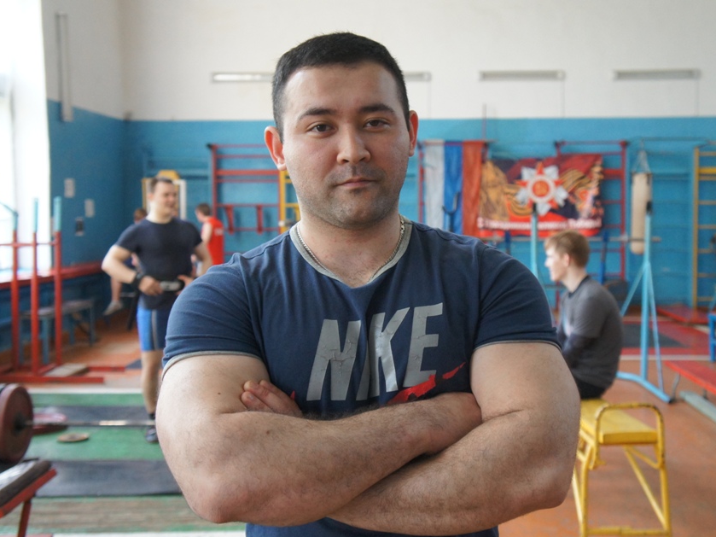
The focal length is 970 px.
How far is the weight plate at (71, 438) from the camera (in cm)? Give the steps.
Opposite edges: (56, 438), (89, 437)
Real size ≈ 21.0 cm
Size in pixels = √((89 − 56)² + (438 − 437)²) = 33 px
Distance = focal length × real size / size in pixels = 970 × 21.0 / 33 = 617.3 cm
